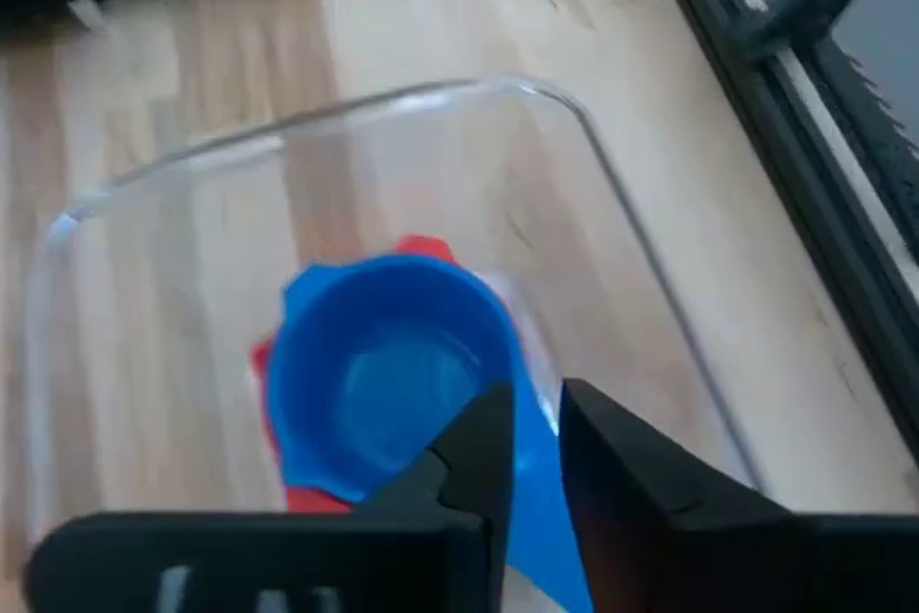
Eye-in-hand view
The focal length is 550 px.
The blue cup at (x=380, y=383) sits 10 cm from the gripper's fingertips.
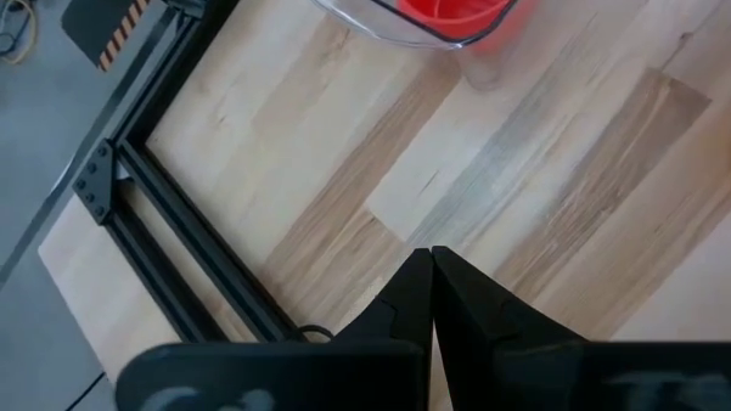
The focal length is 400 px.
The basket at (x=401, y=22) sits 13 cm from the gripper's fingertips.
